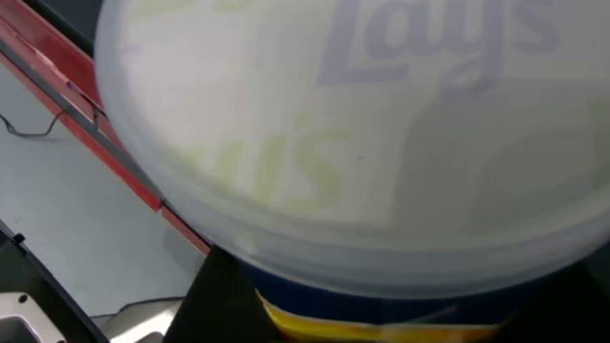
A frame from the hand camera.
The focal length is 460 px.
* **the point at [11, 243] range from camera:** 1.6 ft
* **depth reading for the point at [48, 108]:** 4.7 ft
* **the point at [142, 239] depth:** 4.1 ft
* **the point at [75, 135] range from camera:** 4.5 ft
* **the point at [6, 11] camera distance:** 1.4 ft
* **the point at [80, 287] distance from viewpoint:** 4.1 ft
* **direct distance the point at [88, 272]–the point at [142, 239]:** 0.5 ft
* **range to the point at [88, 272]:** 4.1 ft
